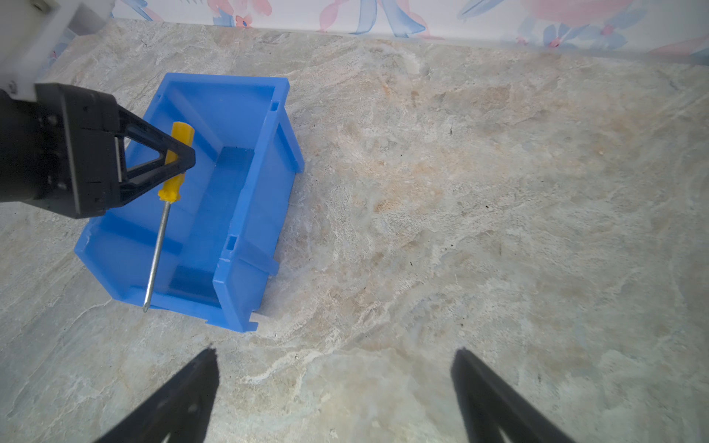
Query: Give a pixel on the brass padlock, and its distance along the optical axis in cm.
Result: brass padlock not visible
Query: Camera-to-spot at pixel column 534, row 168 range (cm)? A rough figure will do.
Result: 31
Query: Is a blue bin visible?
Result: yes
